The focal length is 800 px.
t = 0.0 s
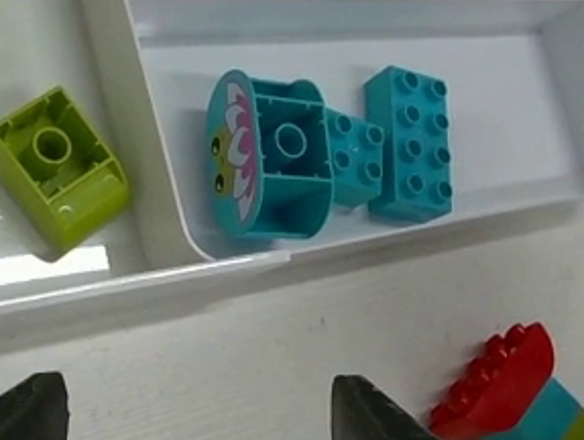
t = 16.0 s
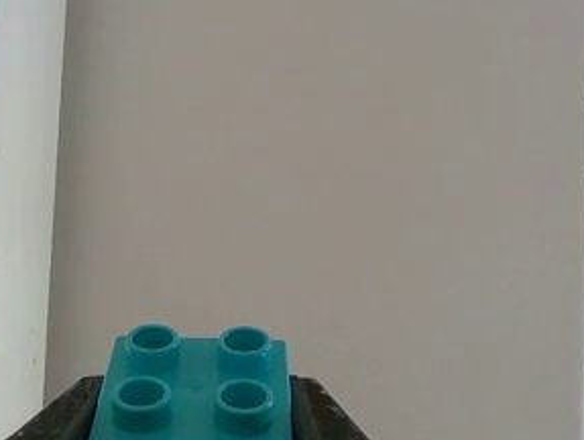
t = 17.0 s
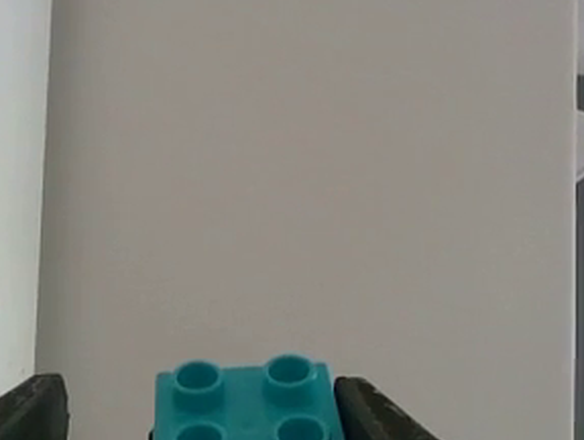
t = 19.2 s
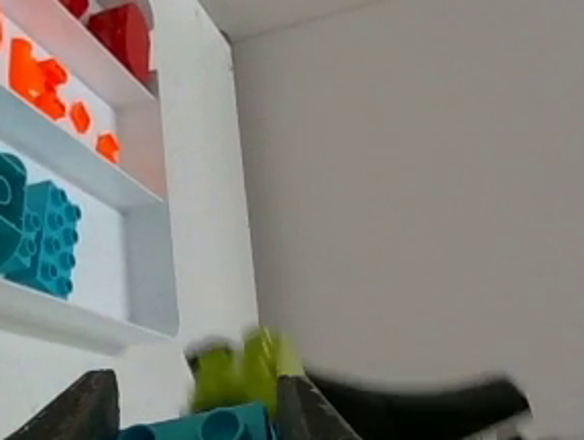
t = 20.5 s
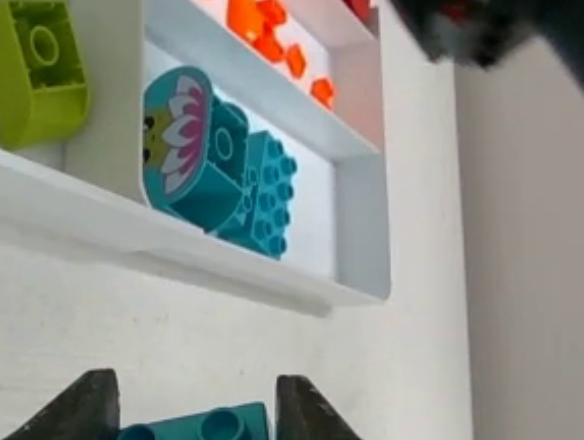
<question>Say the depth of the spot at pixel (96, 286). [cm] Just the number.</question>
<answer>31.4</answer>
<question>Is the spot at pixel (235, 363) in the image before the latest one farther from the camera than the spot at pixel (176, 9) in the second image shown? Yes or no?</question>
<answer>No.</answer>
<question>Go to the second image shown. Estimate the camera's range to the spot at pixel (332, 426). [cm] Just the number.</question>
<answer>11.2</answer>
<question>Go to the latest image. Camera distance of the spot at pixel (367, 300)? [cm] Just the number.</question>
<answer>48.5</answer>
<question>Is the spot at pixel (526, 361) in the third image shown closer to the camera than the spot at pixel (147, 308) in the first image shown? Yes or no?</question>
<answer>No.</answer>
